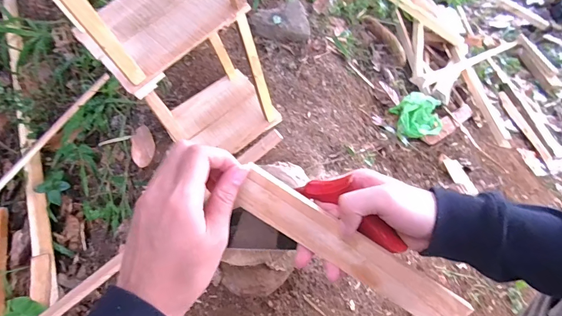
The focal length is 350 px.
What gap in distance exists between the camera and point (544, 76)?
5.357ft

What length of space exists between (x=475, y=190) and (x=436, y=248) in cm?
78.9

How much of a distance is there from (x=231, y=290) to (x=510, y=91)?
1428mm

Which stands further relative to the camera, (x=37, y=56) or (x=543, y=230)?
(x=37, y=56)

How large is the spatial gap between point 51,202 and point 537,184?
1.42 meters

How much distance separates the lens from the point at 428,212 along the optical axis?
0.28 metres

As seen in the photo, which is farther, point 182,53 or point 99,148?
point 99,148

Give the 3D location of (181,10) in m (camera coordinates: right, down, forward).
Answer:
(-0.170, -0.253, 0.607)

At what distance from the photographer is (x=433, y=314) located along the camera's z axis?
1.062 feet

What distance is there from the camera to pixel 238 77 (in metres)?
0.94

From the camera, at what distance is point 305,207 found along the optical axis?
305 mm

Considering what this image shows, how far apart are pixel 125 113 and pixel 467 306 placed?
88.4 centimetres

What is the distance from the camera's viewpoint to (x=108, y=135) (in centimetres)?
94.5

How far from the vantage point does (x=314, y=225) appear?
1.015 feet

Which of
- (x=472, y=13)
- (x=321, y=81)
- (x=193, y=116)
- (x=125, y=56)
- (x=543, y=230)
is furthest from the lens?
(x=472, y=13)

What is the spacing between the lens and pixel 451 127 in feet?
3.75

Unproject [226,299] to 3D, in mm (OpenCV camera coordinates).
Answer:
(-104, 271, 683)

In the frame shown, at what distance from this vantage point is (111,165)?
0.91 metres

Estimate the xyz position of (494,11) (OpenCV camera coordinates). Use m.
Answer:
(1.220, -0.837, 1.970)

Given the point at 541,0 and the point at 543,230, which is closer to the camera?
the point at 543,230

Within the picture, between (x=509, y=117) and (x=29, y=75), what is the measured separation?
5.327 feet

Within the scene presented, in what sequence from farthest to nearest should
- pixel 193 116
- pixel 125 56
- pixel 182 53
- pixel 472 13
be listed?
pixel 472 13 → pixel 193 116 → pixel 182 53 → pixel 125 56

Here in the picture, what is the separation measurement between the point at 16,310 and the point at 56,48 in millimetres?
658
